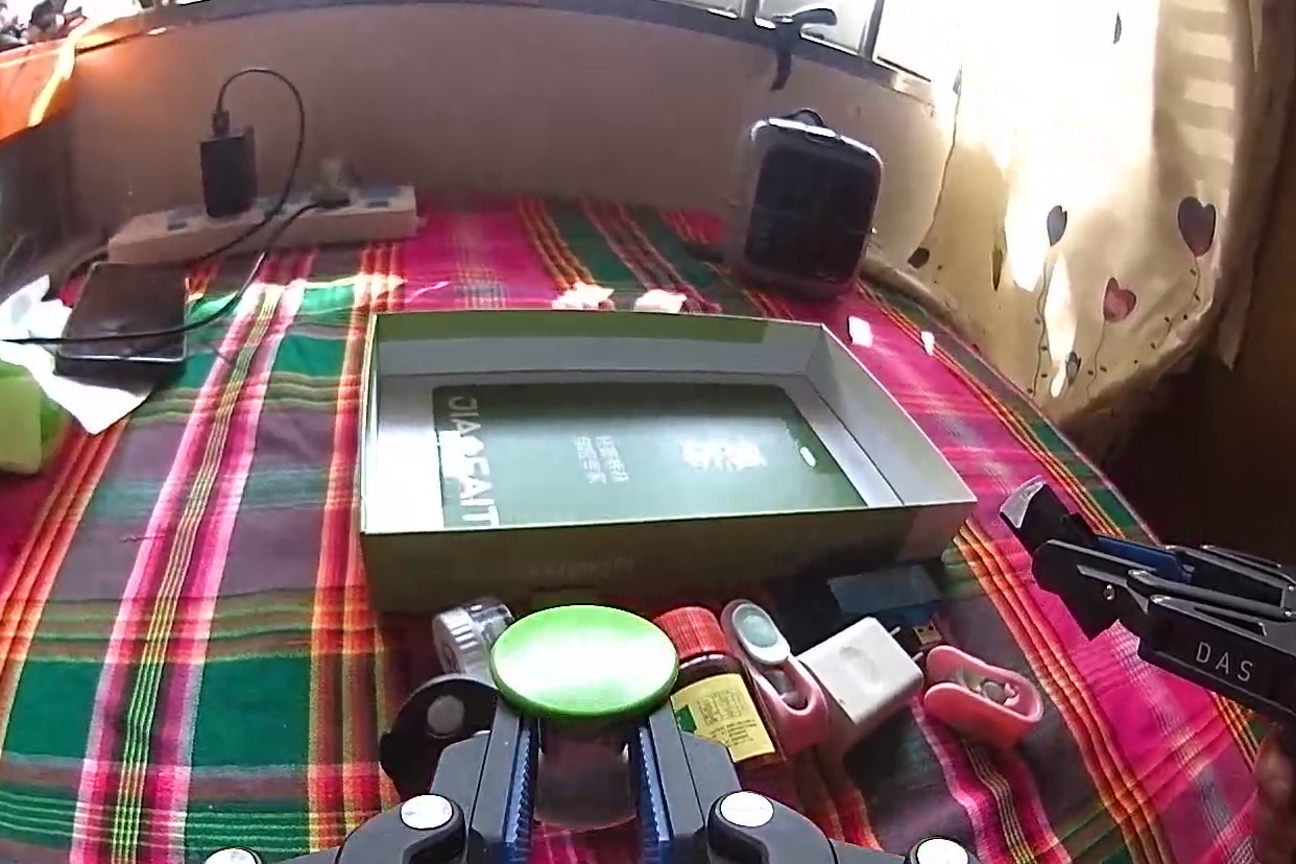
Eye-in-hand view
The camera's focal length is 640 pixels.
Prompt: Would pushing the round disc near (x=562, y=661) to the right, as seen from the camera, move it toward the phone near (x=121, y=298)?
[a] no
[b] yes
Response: a

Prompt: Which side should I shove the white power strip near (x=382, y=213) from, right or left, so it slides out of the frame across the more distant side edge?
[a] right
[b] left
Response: b

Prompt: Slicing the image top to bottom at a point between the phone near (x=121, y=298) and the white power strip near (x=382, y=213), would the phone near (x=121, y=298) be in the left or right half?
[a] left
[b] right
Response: a

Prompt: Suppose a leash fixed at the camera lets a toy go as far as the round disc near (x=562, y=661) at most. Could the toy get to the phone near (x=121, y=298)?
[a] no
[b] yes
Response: a

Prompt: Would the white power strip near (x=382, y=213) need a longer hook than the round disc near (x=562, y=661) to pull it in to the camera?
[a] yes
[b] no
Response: a

